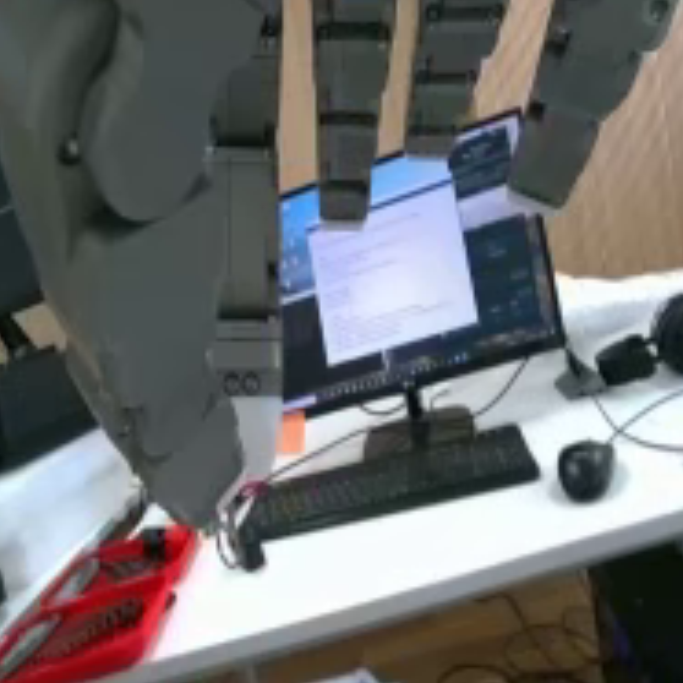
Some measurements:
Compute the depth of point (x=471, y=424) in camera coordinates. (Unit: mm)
887mm.
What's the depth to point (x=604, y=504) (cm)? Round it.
58cm.
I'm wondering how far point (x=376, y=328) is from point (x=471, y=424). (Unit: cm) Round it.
21cm.
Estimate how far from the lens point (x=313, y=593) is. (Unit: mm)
584mm.
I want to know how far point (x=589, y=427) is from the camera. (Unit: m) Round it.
0.78m.
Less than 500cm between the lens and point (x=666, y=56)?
Yes.
